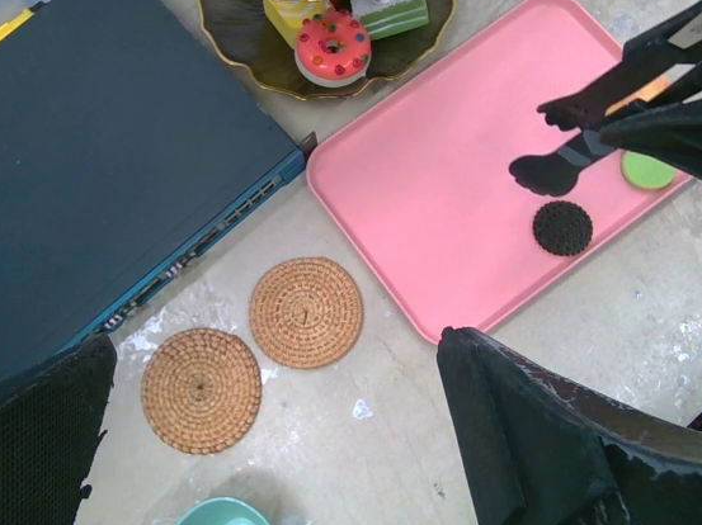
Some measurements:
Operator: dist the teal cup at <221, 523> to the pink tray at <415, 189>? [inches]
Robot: 12.8 inches.
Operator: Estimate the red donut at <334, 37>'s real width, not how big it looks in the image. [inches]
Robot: 2.5 inches.
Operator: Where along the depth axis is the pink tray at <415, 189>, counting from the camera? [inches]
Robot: 19.4 inches.
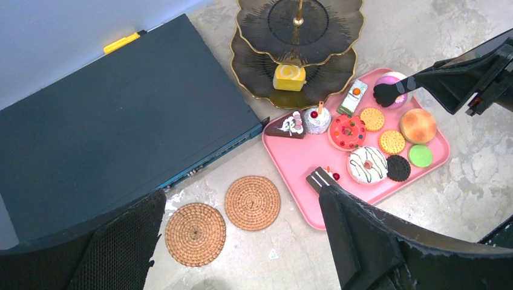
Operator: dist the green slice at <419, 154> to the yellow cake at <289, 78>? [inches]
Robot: 11.0 inches.
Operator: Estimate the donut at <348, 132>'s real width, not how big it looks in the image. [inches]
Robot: 2.5 inches.
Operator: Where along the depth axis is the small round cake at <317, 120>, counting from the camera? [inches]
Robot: 18.6 inches.
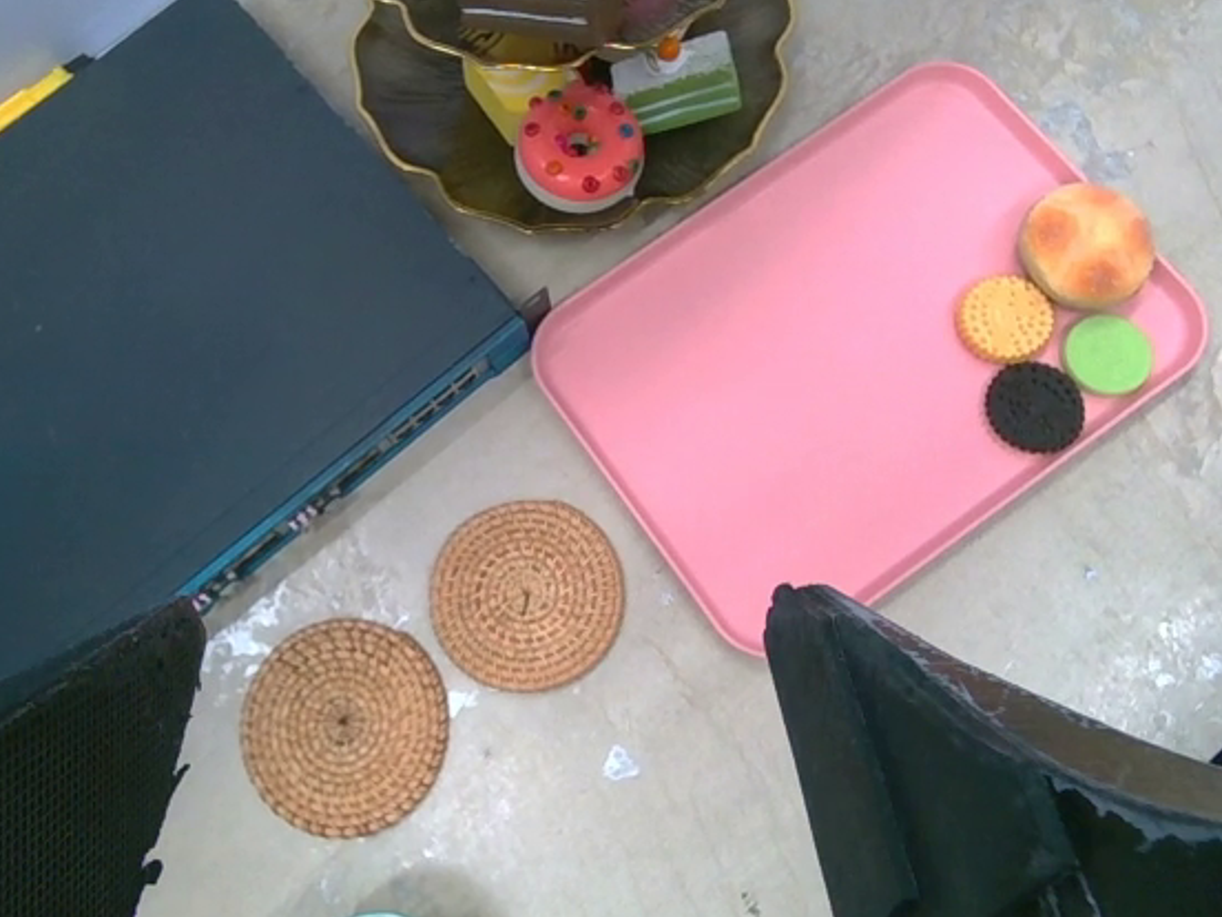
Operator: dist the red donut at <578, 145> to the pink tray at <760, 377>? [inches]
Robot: 6.1 inches.
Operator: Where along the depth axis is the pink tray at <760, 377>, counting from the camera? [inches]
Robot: 20.0 inches.
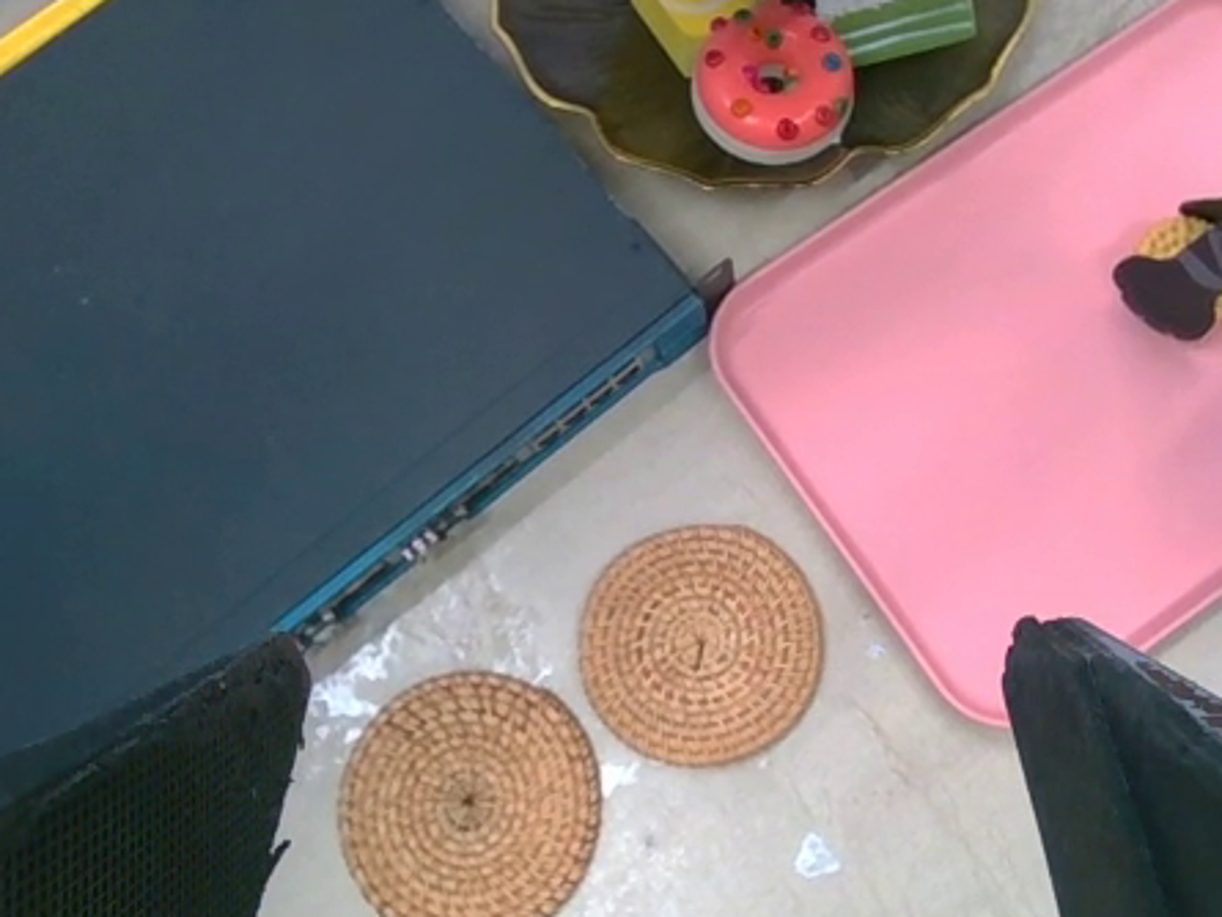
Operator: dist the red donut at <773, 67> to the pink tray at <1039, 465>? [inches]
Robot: 7.8 inches.
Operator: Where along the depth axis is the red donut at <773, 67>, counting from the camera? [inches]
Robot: 19.2 inches.
